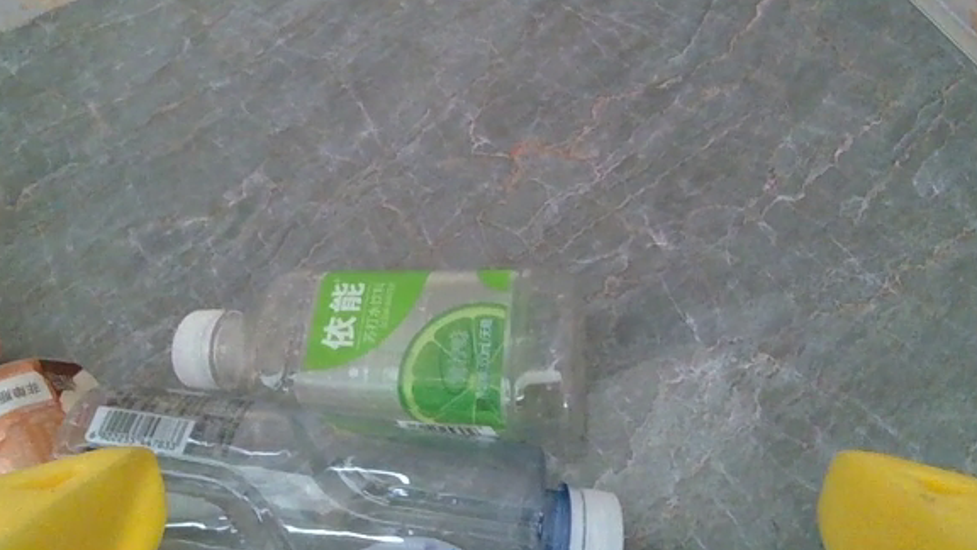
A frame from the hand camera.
(1) Working left-to-right across the frame, which of the green lime label seen at 407,364 and the barcode seen at 141,426 gets handled last, the barcode seen at 141,426 or the green lime label seen at 407,364?
A) the green lime label B) the barcode
Solution: A
(2) In a horizontally flipped copy of this photo, which side of the green lime label seen at 407,364 would the barcode seen at 141,426 be on: left or right?
A) right B) left
Solution: A
